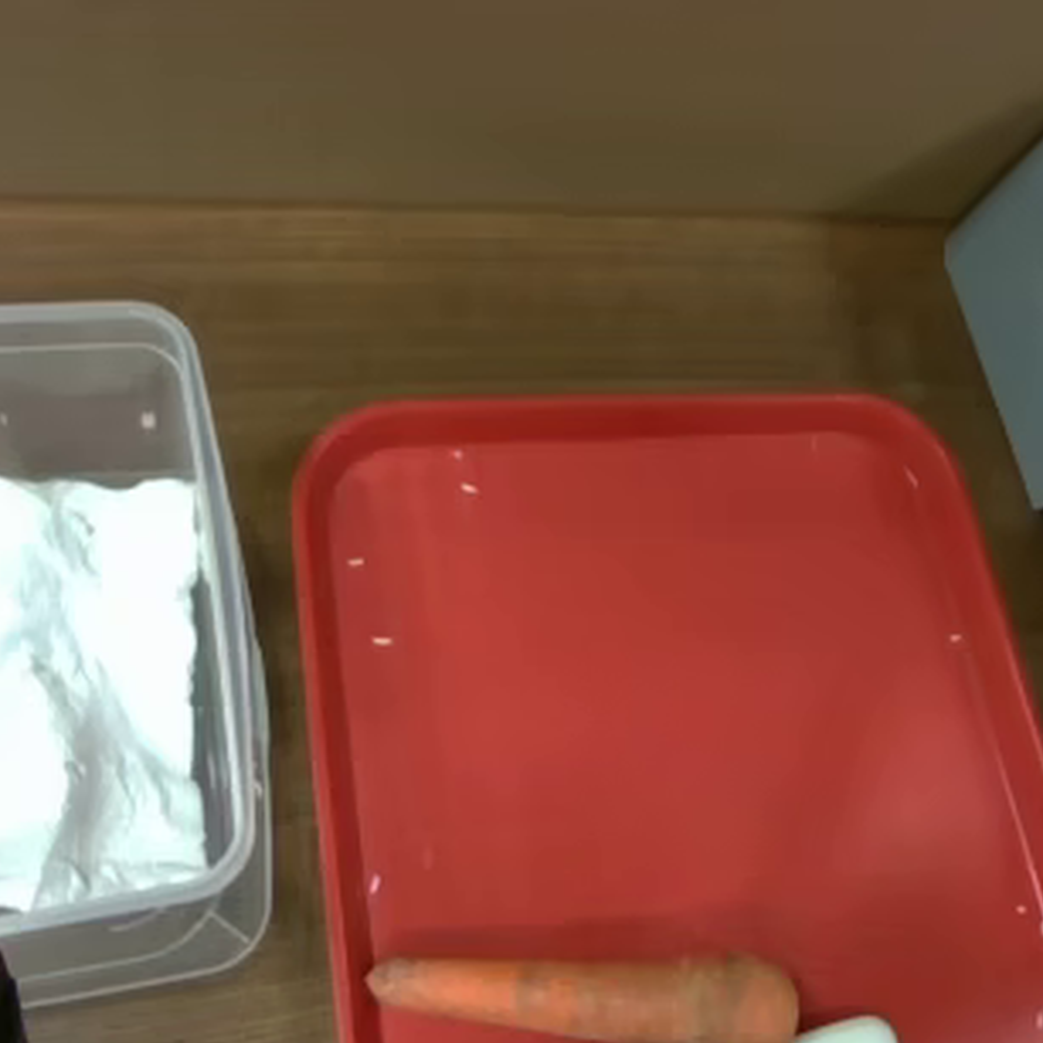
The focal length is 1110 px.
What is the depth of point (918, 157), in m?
0.531
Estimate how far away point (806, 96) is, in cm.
48.1
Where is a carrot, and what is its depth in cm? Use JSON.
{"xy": [694, 1007], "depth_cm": 36.9}
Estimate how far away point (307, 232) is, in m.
0.491
